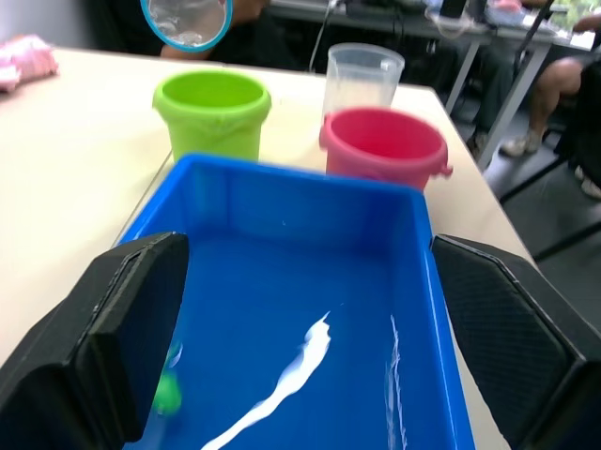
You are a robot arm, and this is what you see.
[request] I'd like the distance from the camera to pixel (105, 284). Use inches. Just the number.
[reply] 2.5
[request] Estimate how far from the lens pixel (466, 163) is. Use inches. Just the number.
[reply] 18.9
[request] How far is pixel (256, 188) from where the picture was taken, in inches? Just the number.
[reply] 11.1
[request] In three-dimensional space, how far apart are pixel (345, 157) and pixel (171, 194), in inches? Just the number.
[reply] 5.2
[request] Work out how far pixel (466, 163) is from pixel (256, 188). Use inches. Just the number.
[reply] 12.8
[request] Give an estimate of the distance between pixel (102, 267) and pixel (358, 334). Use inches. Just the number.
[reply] 8.0
